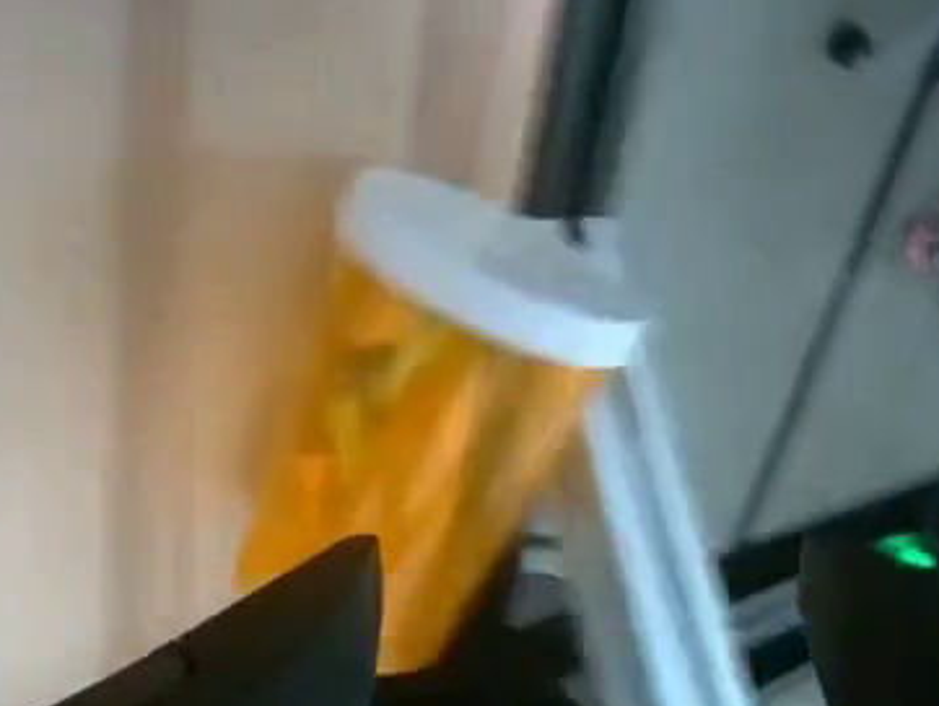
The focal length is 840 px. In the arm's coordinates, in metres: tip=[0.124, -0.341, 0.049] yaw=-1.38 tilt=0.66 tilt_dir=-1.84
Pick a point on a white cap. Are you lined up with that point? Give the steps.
White cap: at (483, 263)
Going straight down, the gripper lands at: (466, 443)
Error right in the image: about 0.009 m
Error up in the image: about 0.026 m
Image right, in the arm's axes = (cos(yaw), sin(yaw)) = (cos(-1.38), sin(-1.38)) = (0.190, -0.982)
Image up, in the arm's axes = (-sin(yaw), cos(yaw)) = (0.982, 0.190)
Move = error right * image right + error up * image up = 0.009 * (0.190, -0.982) + 0.026 * (0.982, 0.190) = (0.027, -0.004) m
Goal = tip + move = (0.124, -0.341) + (0.027, -0.004) = (0.151, -0.345) m
Length of the move = sqrt(0.027^2 + (-0.004)^2) = 0.027 m
Lined up (within 0.02 m)? 0.027 >= 0.02, so no
